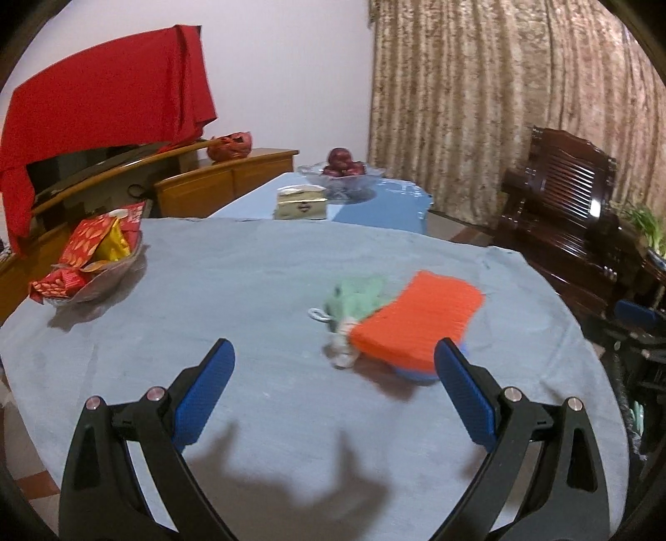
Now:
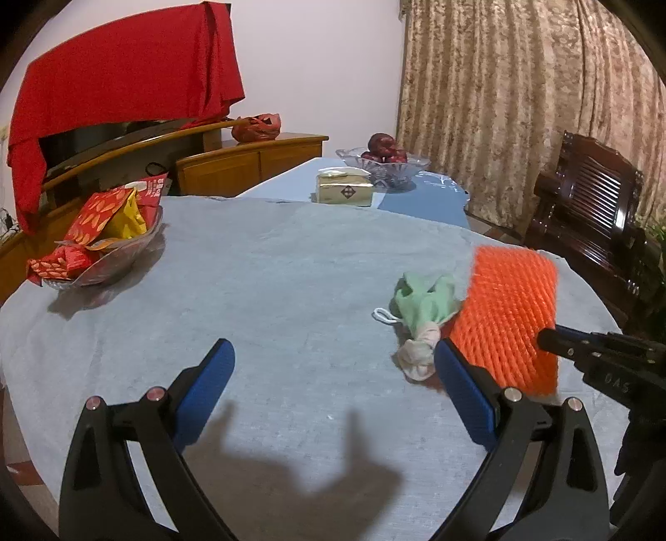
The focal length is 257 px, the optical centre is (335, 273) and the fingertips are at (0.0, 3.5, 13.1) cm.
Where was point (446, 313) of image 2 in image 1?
[369, 309]
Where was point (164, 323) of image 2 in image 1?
[145, 330]
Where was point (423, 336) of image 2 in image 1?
[340, 328]
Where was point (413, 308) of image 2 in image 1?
[337, 306]
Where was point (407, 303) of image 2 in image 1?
[334, 302]
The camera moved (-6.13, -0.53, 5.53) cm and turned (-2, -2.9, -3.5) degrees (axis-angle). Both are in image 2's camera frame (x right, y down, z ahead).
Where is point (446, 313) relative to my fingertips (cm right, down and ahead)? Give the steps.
In image 1: (369, 309)
Lens distortion: too large to triangulate
Estimated depth ≈ 22.9 cm
Right of the camera ≈ 10.7 cm
Down from the camera ≈ 3.9 cm
From the fingertips = (right, down, depth) − fingertips = (10.7, 3.9, 22.9) − (0.0, 3.5, 13.1) = (10.7, 0.4, 9.8) cm
Between the fingers? no
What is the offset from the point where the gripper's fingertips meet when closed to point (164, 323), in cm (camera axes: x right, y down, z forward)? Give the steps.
In image 1: (145, 330)
Lens distortion: too large to triangulate
Estimated depth ≈ 24.6 cm
Right of the camera ≈ -19.8 cm
Down from the camera ≈ 5.8 cm
From the fingertips = (right, down, depth) − fingertips = (-19.8, 5.8, 24.6) − (0.0, 3.5, 13.1) = (-19.8, 2.3, 11.5) cm
Between the fingers? no
